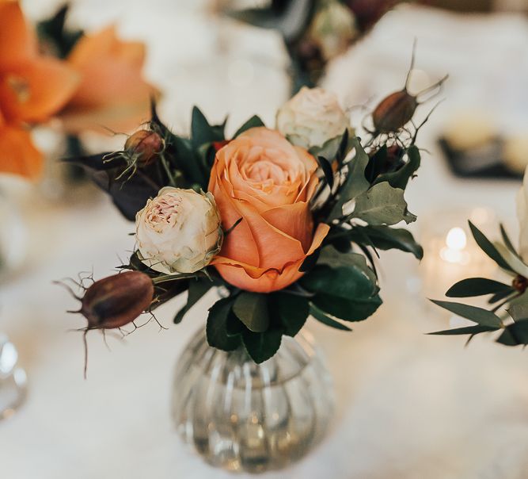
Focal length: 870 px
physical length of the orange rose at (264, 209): 7.0 cm
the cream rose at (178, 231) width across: 3.7 cm
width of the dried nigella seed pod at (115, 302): 2.1 cm
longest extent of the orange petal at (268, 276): 4.8 cm
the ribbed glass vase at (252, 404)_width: 8.2 cm
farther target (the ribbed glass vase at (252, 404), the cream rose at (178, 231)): The ribbed glass vase
